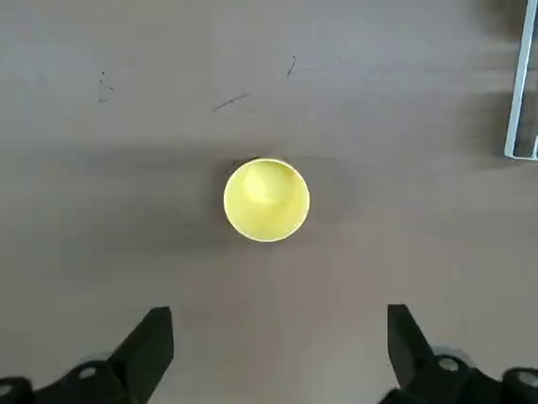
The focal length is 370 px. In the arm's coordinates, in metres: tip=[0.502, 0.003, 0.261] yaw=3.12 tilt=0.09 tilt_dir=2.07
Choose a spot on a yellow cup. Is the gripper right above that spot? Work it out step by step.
Yellow cup: pixel (266, 199)
Spot straight below the gripper: (286, 191)
Error right in the picture ≈ -0.021 m
Error up in the picture ≈ -0.010 m
Picture right, in the arm's axes = (cos(yaw), sin(yaw)) = (cos(3.12), sin(3.12)) = (-1.000, 0.022)
Picture up, in the arm's axes = (-sin(yaw), cos(yaw)) = (-0.022, -1.000)
Move = error right × picture right + error up × picture up = -0.021 × (-1.000, 0.022) + (-0.010) × (-0.022, -1.000) = (0.021, 0.010) m
Goal = tip + move = (0.502, 0.003) + (0.021, 0.010) = (0.523, 0.013) m
Distance to move = √(0.021² + 0.010²) = 0.023 m
Lined up (within 0.02 m)? 0.023 ≥ 0.02, so no
